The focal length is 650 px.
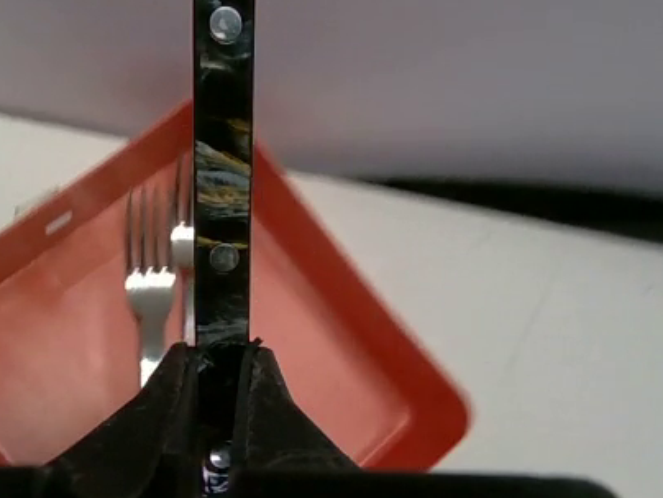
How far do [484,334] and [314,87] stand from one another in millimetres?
171

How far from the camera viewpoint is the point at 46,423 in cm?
29.0

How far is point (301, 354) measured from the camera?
33.9cm

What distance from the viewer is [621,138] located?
1.127 feet

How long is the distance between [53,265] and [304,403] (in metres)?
0.147

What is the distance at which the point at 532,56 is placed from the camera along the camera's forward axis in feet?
0.911

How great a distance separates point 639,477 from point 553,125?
0.687 ft

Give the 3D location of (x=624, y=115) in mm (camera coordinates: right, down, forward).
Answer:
(134, -61, 321)

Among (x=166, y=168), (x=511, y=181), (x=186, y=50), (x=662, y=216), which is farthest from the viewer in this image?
(x=662, y=216)

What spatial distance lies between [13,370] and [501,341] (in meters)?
0.264

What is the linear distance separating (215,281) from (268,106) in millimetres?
210

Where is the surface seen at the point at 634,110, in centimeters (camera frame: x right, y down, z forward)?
(13.6, -6.2, 31.6)

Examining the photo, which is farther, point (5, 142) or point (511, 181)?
point (511, 181)

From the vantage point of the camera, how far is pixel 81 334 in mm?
306

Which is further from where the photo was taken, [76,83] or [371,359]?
[371,359]

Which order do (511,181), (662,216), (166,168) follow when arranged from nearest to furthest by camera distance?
(166,168) < (511,181) < (662,216)

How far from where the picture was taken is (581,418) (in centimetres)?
38.3

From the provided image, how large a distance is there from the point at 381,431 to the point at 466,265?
0.110 meters

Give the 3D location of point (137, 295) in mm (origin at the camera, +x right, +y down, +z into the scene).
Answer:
(-98, 23, 317)

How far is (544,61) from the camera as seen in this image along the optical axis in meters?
0.281

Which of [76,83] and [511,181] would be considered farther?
[511,181]

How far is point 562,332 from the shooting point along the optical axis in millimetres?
394

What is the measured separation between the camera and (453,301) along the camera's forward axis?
0.378 metres
